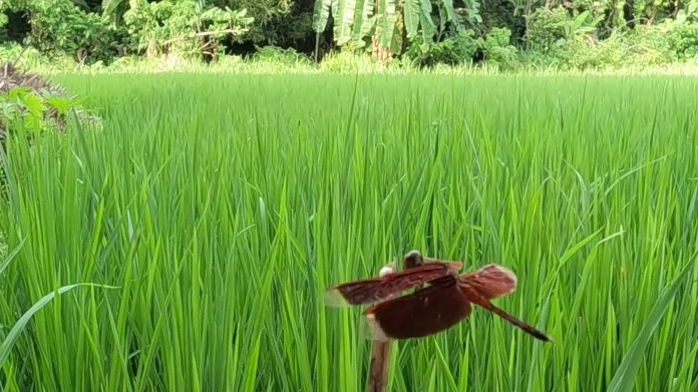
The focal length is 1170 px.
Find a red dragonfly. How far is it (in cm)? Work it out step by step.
Position in the image: (427, 298)
Opposite edges: (327, 300), (514, 290)
Size in pixels = sqrt((514 - 327)^2 + (300 - 290)^2) = 187 px
Real size ≈ 4.8 cm
Depth = focal length * real size / size in pixels = 1170 * 4.8 / 187 = 30.0 cm
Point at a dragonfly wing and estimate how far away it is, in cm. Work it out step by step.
Position in the image: (384, 285)
Opposite edges: (324, 300), (450, 268)
Size in pixels = sqrt((450 - 324)^2 + (300 - 268)^2) = 130 px
Real size ≈ 3.4 cm
Depth = focal length * real size / size in pixels = 1170 * 3.4 / 130 = 30.6 cm
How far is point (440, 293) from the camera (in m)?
0.300
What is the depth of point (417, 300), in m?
0.298
